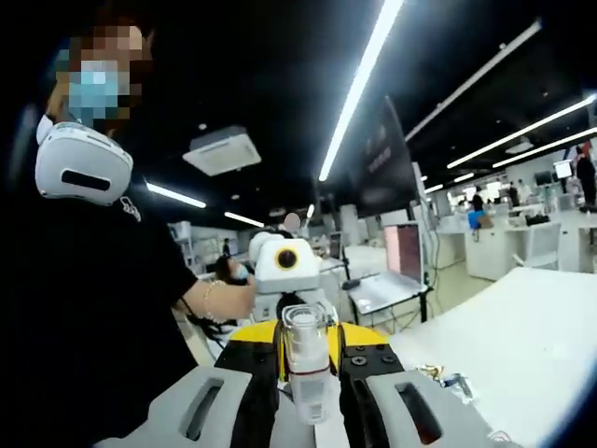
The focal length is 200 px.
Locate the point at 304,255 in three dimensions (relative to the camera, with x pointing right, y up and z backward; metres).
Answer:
(-0.007, -0.027, -0.226)

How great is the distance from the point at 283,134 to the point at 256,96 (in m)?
1.02

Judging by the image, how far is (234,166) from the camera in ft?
9.94

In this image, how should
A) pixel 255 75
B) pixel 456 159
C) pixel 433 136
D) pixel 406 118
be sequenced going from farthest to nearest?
1. pixel 456 159
2. pixel 433 136
3. pixel 406 118
4. pixel 255 75

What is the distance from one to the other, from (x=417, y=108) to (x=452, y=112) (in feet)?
2.49

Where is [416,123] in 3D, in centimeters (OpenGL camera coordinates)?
(199.0, 204.1, -290.7)

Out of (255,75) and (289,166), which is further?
(289,166)

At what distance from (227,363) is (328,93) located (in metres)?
2.76

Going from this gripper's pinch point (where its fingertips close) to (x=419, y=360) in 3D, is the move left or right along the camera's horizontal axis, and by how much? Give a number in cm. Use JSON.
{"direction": "right", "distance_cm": 29.1}

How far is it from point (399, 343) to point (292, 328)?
1.962 feet

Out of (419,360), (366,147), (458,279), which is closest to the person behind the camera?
(419,360)

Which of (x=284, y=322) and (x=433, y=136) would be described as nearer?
(x=284, y=322)

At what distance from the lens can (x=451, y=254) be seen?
10.086 feet

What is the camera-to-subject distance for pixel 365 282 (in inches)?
35.43

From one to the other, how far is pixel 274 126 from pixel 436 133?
10.467 ft

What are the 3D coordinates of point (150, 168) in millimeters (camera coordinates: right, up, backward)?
(-2871, 1147, -2535)

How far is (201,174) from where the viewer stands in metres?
3.46

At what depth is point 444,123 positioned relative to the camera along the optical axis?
2714mm

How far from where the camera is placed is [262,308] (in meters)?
0.20

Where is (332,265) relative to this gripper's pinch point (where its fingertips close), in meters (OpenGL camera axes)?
(0.162, -0.207, -1.405)

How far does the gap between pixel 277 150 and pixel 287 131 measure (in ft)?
2.00

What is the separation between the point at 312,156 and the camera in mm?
3872

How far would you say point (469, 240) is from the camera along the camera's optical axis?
225.0cm

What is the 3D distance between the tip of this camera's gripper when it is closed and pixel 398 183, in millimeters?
553

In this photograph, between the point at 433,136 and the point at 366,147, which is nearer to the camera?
the point at 366,147

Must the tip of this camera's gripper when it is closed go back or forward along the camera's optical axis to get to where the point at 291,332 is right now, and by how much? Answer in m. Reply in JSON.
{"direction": "back", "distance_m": 0.026}

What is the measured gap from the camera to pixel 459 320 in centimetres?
50.2
